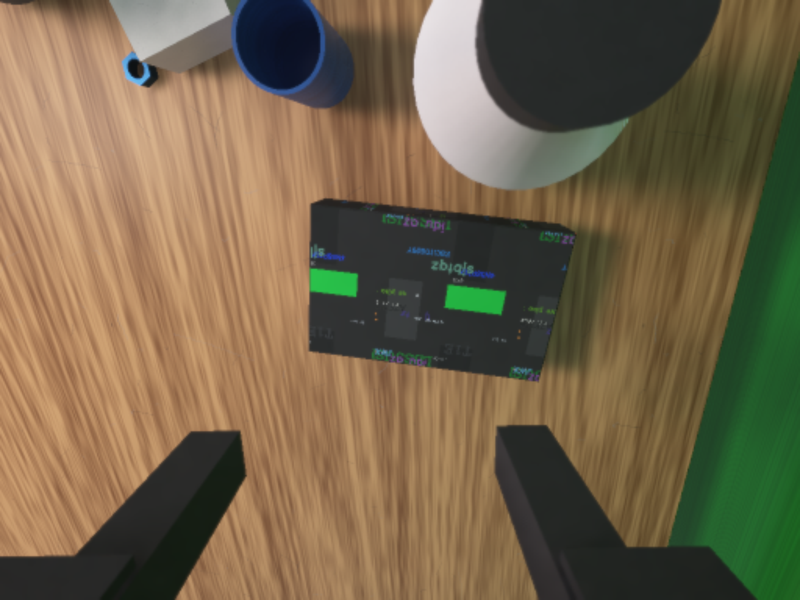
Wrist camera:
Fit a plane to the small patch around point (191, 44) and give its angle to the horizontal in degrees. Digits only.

89

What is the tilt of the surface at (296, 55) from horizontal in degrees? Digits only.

0

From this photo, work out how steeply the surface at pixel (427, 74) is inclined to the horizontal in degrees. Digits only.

64

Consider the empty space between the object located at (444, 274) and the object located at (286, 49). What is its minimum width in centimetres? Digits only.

4.3

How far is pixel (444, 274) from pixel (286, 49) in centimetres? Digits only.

13.0

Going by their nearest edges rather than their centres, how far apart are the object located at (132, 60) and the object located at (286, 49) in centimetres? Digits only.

6.6

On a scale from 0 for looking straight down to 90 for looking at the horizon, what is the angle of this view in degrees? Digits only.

21

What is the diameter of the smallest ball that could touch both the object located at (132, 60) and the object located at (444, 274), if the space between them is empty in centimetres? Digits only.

10.1

